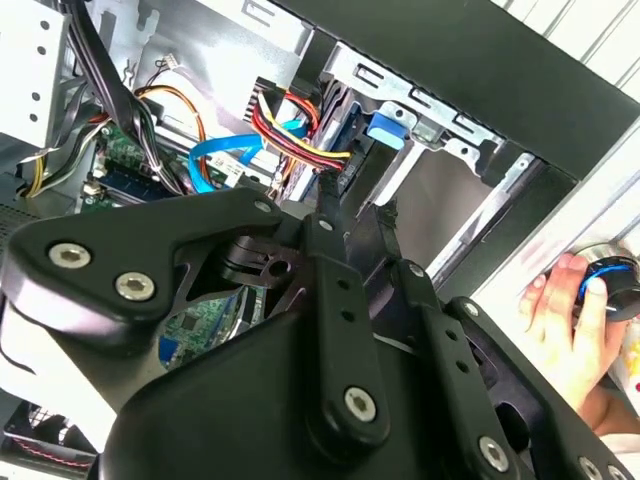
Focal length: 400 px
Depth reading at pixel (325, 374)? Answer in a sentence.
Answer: Pixel (325, 374) sits about 0.066 meters away.
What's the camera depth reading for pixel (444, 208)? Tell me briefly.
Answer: Roughly 0.259 meters from the viewpoint.
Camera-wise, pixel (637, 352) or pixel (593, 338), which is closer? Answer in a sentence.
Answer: The nearer one is pixel (593, 338).
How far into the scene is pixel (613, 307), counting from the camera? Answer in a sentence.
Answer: I'd say 0.370 meters.
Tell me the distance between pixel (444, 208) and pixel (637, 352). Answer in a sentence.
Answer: My estimate is 0.446 meters.
